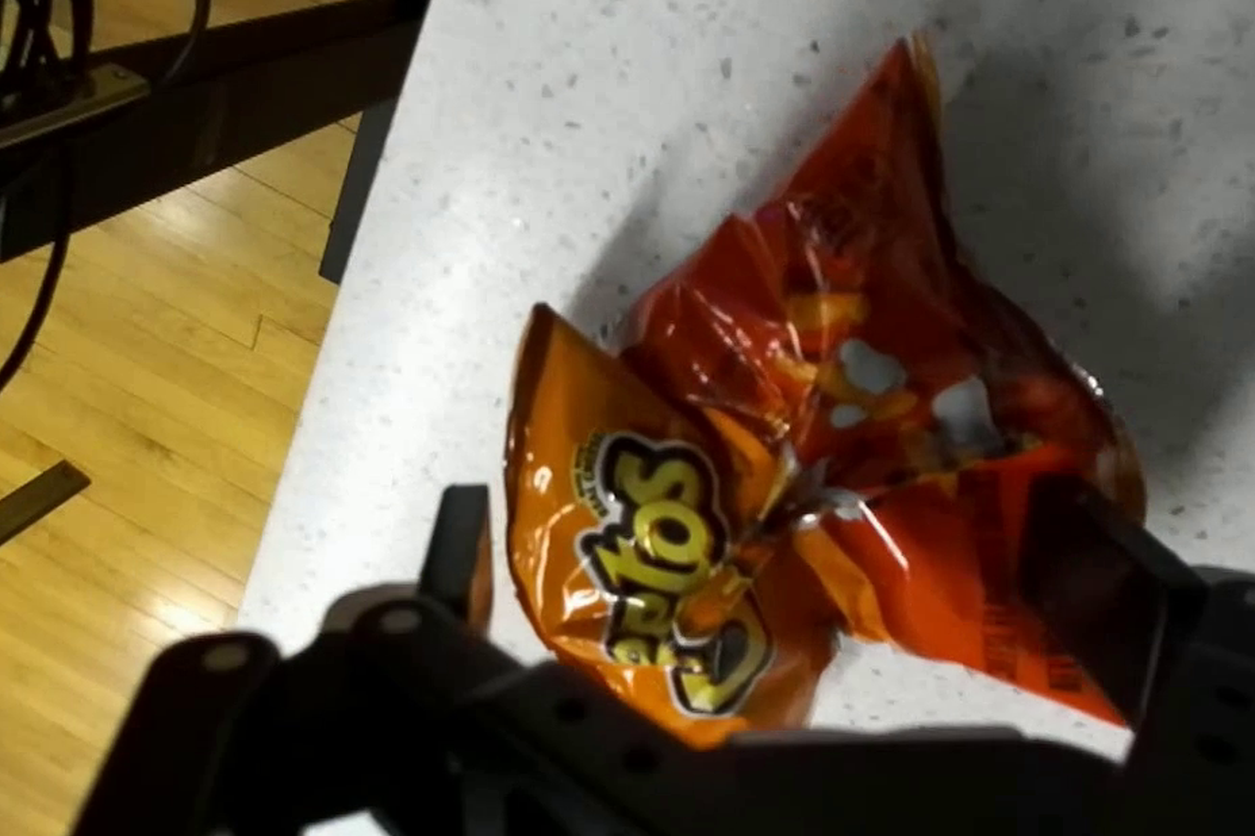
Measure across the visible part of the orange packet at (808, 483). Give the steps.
True span ≈ 9.5 cm
Edges: (533, 627), (1057, 353)
Span in the image = √((1057 - 533)² + (627 - 353)²) = 591 px
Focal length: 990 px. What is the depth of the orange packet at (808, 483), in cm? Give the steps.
Distance = focal length × true span / span in the image = 990 × 9.5 / 591 = 15.9 cm
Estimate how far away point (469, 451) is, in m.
0.223
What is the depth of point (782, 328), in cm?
14.8
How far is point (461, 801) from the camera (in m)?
0.098
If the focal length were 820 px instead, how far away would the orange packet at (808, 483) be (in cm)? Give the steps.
Distance = focal length × true span / span in the image = 820 × 9.5 / 591 = 13.2 cm
